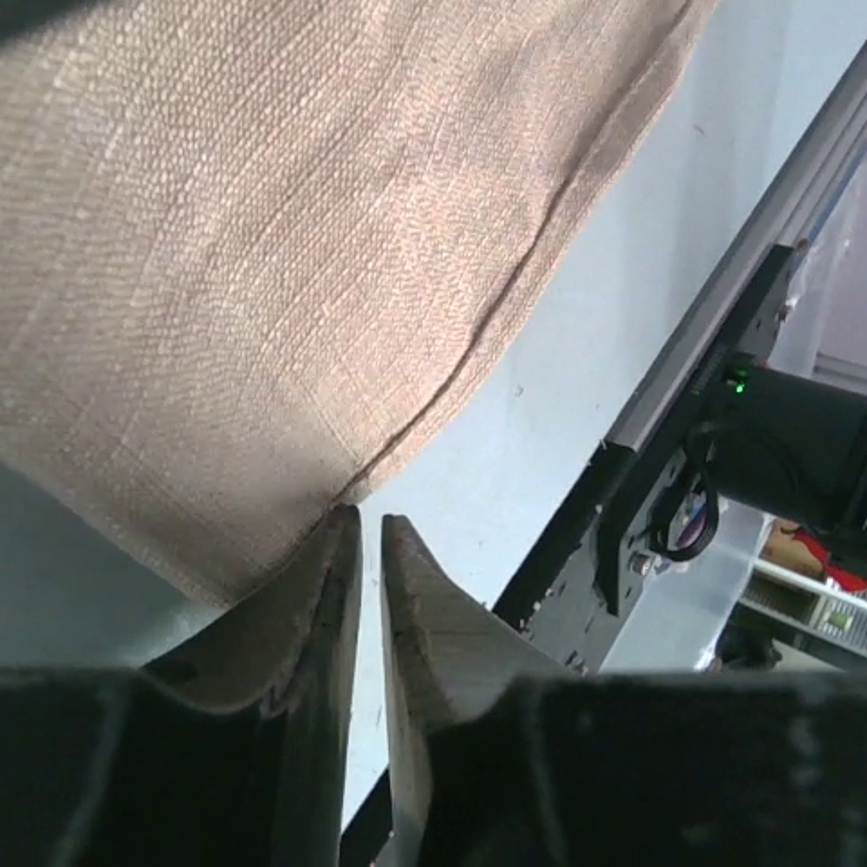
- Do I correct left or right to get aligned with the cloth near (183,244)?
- I'm going with left.
